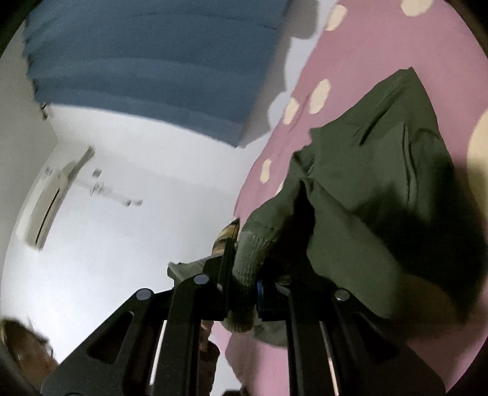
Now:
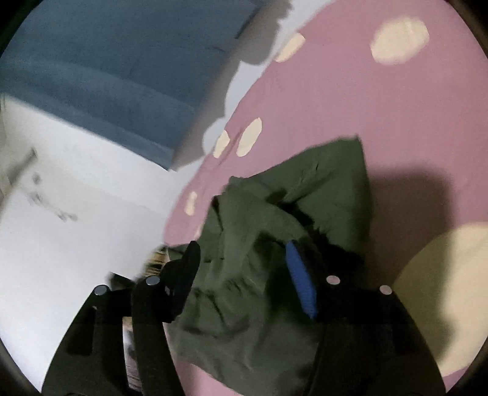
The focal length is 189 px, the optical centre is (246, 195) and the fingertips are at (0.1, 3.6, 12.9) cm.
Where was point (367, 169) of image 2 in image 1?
[426, 91]
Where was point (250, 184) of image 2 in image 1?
[332, 126]
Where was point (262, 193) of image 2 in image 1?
[344, 129]
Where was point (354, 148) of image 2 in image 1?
[413, 75]
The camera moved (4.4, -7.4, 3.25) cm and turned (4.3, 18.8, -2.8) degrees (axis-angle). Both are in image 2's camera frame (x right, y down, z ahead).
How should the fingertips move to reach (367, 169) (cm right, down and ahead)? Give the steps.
Same point in image 1: (426, 91)
Lens distortion: too large to triangulate
Estimated depth: about 14.0 cm
Right of the camera: about 10.6 cm
Down from the camera: about -2.3 cm
Offset = (right, down, depth) - fingertips = (10.6, -2.3, 14.0) - (0.1, 3.6, 12.9) = (10.5, -5.9, 1.1) cm
Is that point where the fingertips would close? no
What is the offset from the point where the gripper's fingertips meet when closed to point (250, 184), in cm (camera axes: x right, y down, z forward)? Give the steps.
Same point in image 1: (332, 126)
Lens distortion: too large to triangulate
Estimated depth: about 30.5 cm
Right of the camera = (x - centre x) * depth / focal length = (250 - 246) * 30.5 / 189 = 0.6 cm
Down from the camera = (y - centre y) * depth / focal length = (184 - 195) * 30.5 / 189 = -1.8 cm
Offset = (right, down, depth) - fingertips = (0.6, -1.8, 30.5) - (0.1, 3.6, 12.9) = (0.5, -5.4, 17.6) cm
Is that point where the fingertips would close? no
